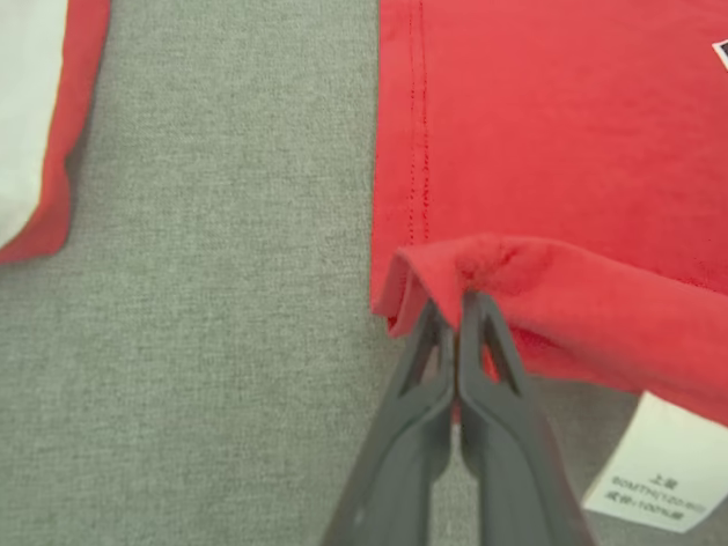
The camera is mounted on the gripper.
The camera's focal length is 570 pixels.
the white care label located at (676,467) distance from viewpoint - 4.4 in
object width the white care label located at (676,467) - 1.0 in
